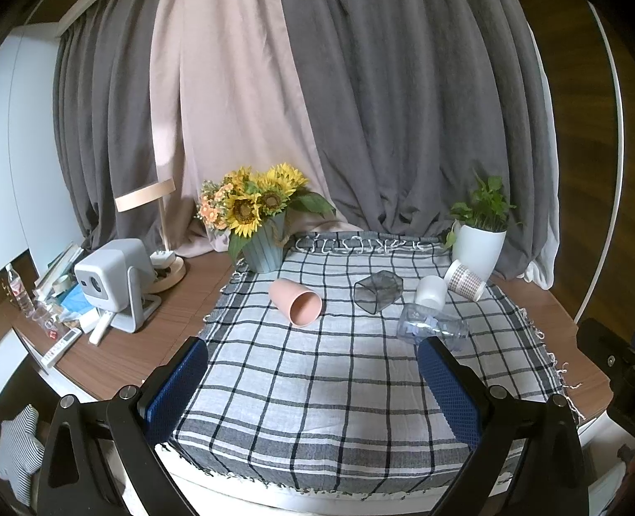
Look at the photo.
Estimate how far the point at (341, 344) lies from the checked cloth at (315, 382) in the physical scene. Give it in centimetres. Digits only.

9.4

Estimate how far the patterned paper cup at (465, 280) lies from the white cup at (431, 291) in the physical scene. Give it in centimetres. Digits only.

11.6

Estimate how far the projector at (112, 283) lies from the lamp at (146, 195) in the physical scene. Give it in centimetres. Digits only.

23.0

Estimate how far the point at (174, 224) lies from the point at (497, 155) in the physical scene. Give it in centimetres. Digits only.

99.9

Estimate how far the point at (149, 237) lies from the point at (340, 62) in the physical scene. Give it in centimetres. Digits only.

87.1

